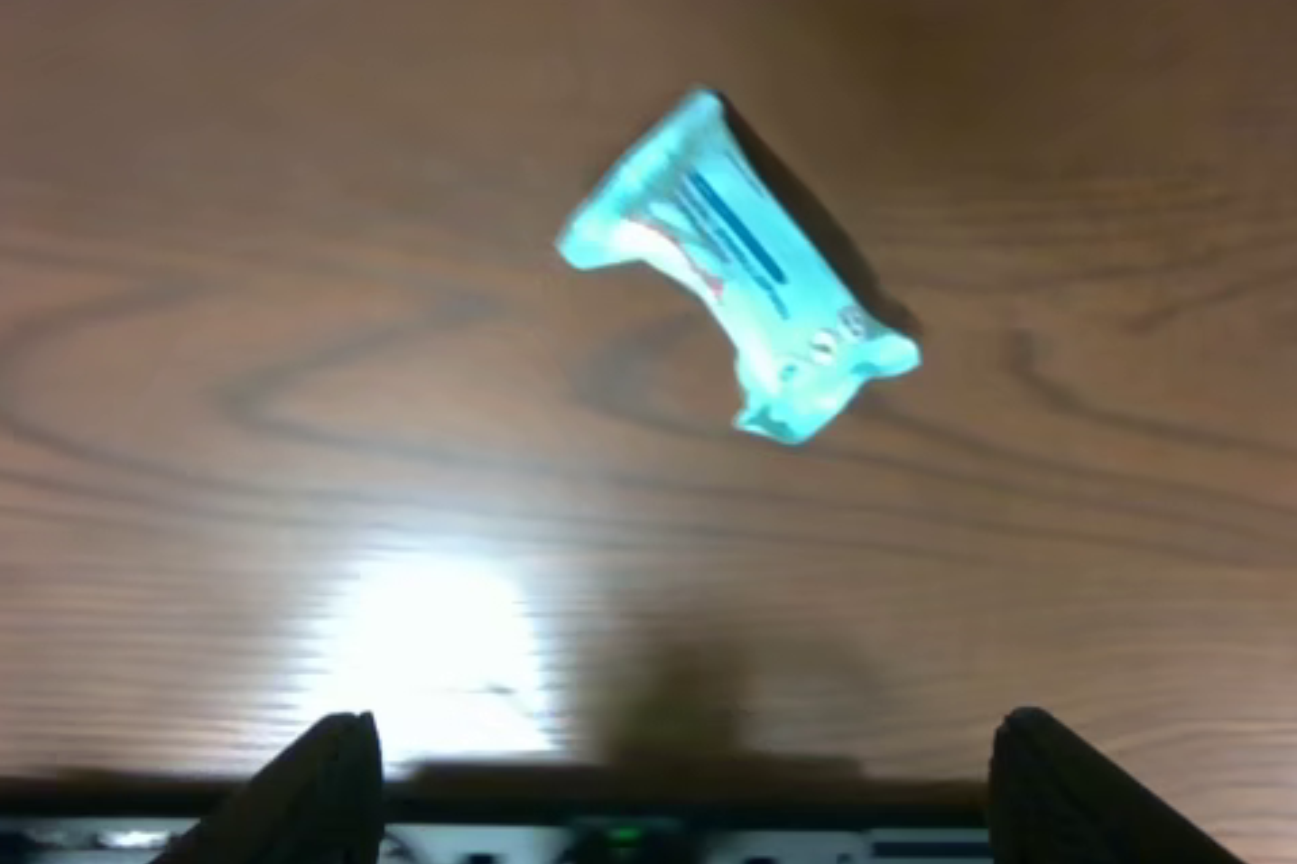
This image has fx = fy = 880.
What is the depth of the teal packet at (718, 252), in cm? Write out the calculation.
Actual size ~ 12.0 cm
Edge pixels: (622, 157), (858, 392)
Apparent size = sqrt((858 - 622)**2 + (392 - 157)**2) = 333 px
Depth = focal length * actual size / apparent size = 880 * 12.0 / 333 = 31.7 cm
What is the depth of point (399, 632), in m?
0.35
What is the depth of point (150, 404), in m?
0.33
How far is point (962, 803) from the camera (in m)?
0.38
